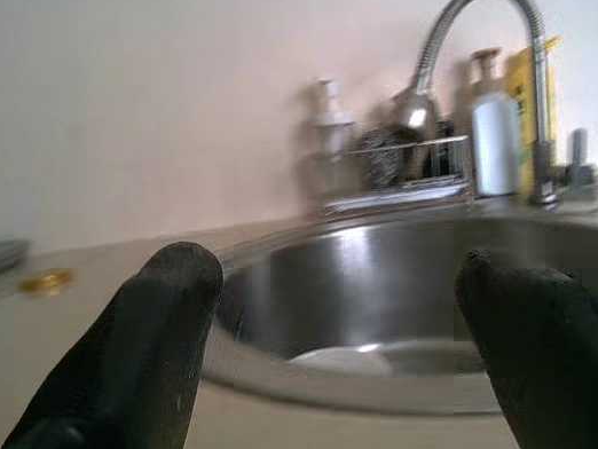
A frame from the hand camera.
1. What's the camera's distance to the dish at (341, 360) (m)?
0.484 m
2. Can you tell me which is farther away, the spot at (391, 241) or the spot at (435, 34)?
The spot at (391, 241)
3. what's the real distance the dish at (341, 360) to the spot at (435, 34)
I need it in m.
0.333 m
